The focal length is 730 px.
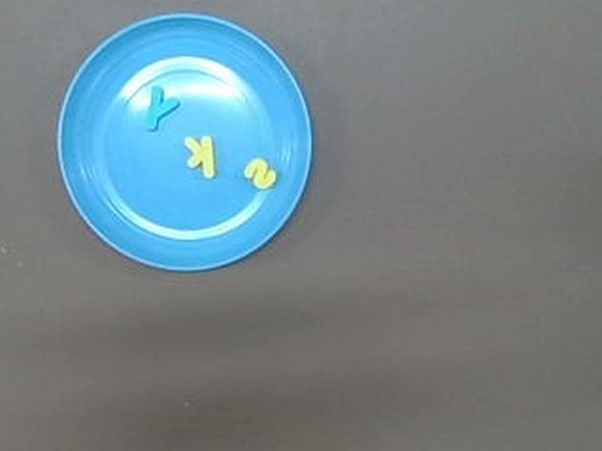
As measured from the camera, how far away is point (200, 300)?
60.5cm

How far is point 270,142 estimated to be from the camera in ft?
1.925

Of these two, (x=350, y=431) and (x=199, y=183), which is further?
(x=350, y=431)

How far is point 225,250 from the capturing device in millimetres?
587

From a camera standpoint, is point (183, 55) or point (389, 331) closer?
point (183, 55)

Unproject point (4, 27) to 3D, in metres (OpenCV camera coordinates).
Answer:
(-0.235, -0.157, 0.568)

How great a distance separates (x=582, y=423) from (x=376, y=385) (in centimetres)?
18.2

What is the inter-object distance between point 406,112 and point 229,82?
0.144 m

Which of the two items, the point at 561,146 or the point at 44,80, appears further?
the point at 561,146

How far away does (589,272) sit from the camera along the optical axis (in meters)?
0.628

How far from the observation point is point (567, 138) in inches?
24.17

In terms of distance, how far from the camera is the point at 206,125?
583 mm

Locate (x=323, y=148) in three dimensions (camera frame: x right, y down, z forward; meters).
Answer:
(0.017, -0.062, 0.599)

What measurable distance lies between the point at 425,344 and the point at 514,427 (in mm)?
109

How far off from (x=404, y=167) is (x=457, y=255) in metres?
0.086

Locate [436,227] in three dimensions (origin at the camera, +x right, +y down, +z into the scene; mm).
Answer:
(110, 2, 613)

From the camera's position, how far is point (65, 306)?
1.956ft

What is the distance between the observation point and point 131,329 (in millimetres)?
603

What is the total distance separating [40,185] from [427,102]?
32.0 cm

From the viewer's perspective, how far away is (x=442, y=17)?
23.43 inches

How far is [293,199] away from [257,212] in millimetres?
32
